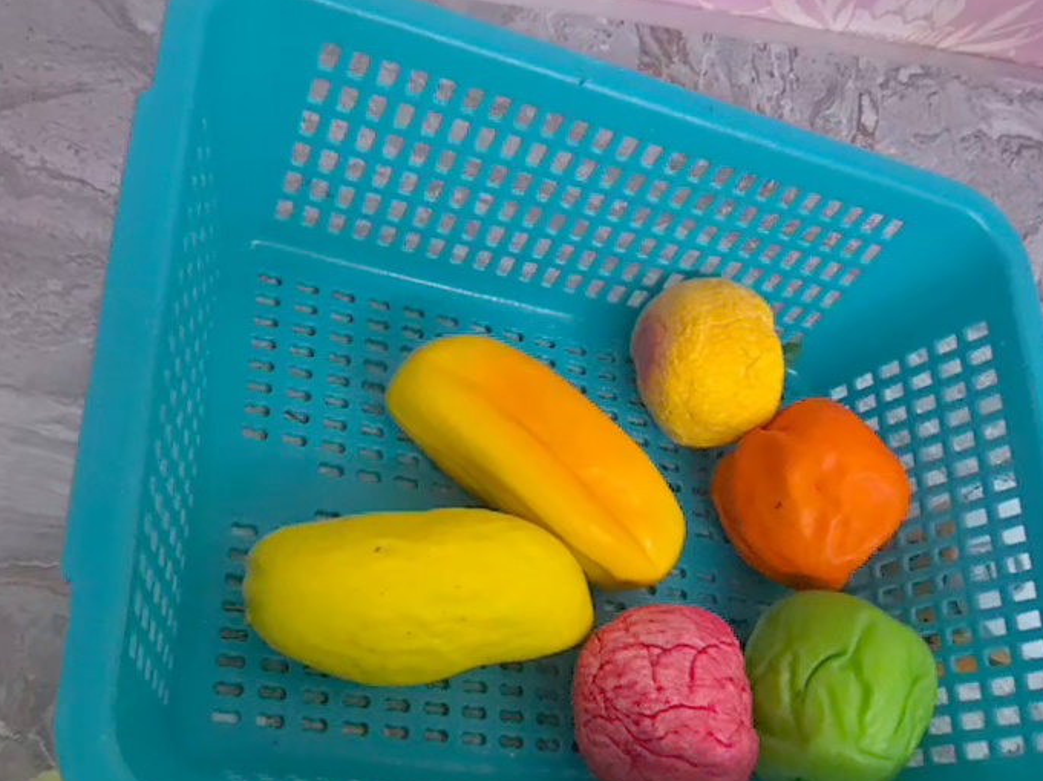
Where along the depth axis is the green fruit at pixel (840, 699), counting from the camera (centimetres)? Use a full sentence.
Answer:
The estimated depth of the green fruit at pixel (840, 699) from the camera is 37.9 centimetres.
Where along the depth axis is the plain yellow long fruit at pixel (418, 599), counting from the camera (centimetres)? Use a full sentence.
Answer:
The estimated depth of the plain yellow long fruit at pixel (418, 599) from the camera is 34.2 centimetres.
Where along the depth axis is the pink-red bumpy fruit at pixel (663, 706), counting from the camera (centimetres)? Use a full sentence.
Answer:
The estimated depth of the pink-red bumpy fruit at pixel (663, 706) from the camera is 35.5 centimetres.
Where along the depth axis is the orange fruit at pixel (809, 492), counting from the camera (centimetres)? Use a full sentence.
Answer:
The estimated depth of the orange fruit at pixel (809, 492) from the camera is 40.3 centimetres.
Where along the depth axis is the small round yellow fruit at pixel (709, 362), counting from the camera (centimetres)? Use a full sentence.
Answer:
The estimated depth of the small round yellow fruit at pixel (709, 362) from the camera is 41.4 centimetres.
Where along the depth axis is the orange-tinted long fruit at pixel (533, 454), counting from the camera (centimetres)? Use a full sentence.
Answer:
The estimated depth of the orange-tinted long fruit at pixel (533, 454) from the camera is 38.1 centimetres.
